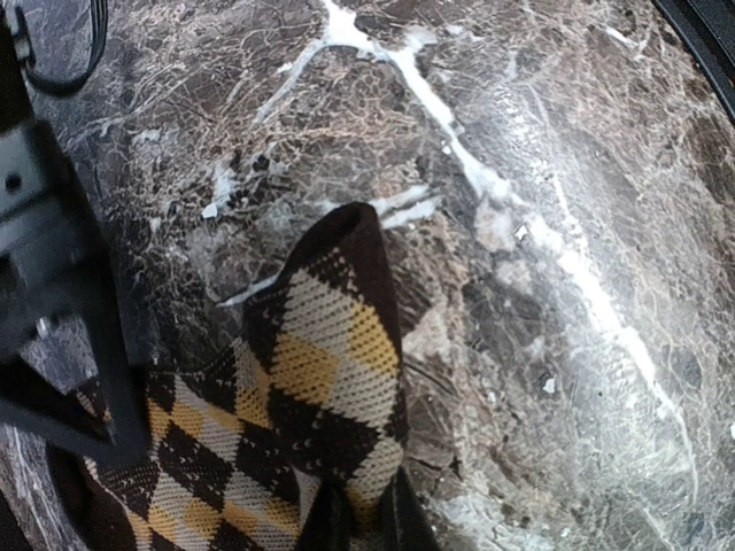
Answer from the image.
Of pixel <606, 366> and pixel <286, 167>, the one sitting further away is pixel <286, 167>.
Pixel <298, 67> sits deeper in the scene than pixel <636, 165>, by 2.7 cm.
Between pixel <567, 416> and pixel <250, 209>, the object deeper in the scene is pixel <250, 209>.
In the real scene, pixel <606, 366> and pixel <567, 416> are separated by 1.7 cm, point to point.
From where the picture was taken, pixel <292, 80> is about 11.9 cm away.
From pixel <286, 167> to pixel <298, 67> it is 3.7 cm.
